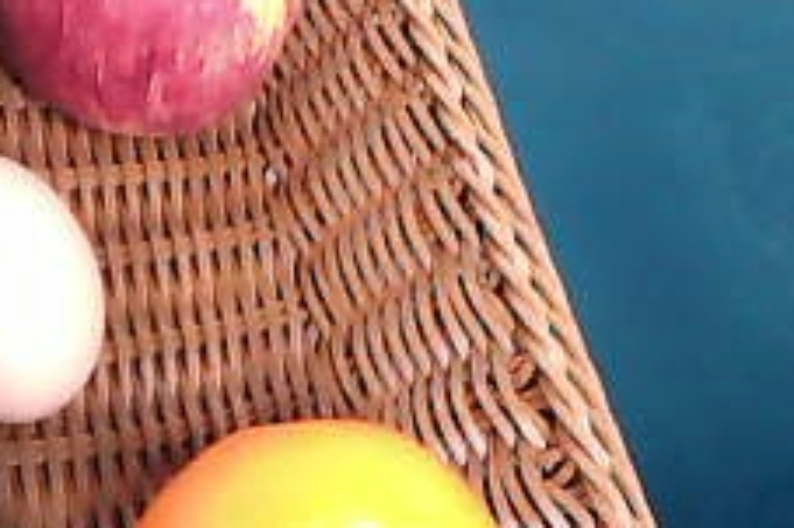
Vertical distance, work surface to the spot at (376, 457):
68 millimeters
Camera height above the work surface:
329 millimeters
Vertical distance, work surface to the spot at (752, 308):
0 millimeters
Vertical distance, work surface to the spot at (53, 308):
49 millimeters
